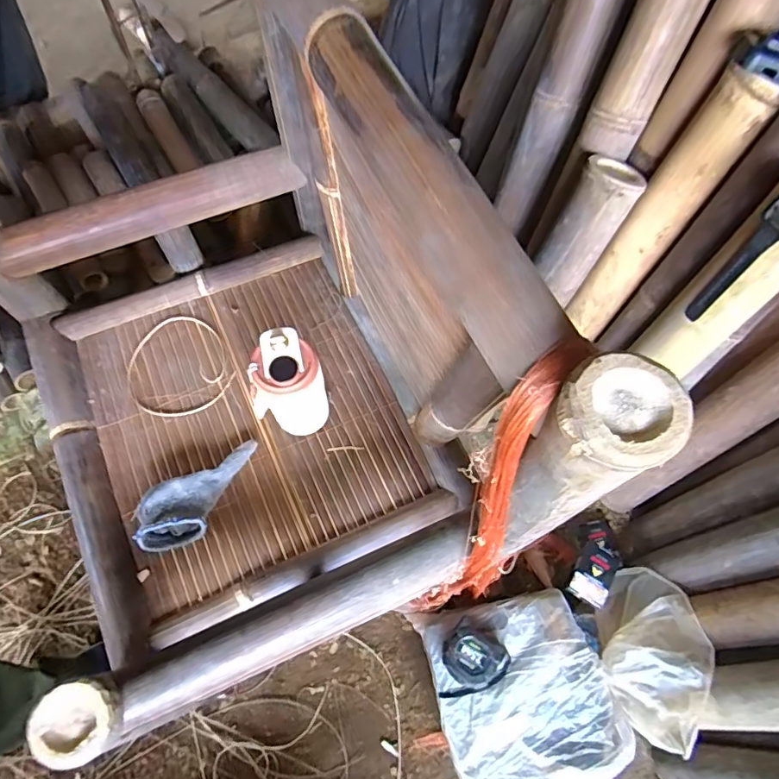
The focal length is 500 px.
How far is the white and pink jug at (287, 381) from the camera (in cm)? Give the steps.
Edge pixels: (287, 326), (288, 434)
Real size ≈ 13.6 cm
Size in the image = √((288 − 287)² + (434 − 326)²) = 108 px
Depth = focal length × real size / size in the image = 500 × 13.6 / 108 = 63.0 cm
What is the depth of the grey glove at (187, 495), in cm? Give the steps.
Edge pixels: (136, 508), (255, 450)
Real size ≈ 16.8 cm
Size in the image = √((255 − 136)² + (508 − 450)²) = 132 px
Depth = focal length × real size / size in the image = 500 × 16.8 / 132 = 63.6 cm
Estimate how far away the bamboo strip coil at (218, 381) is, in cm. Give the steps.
Edge pixels: (126, 374), (235, 374)
Real size ≈ 16.0 cm
Size in the image = 235 − 126 = 109 px
Depth = focal length × real size / size in the image = 500 × 16.0 / 109 = 73.4 cm
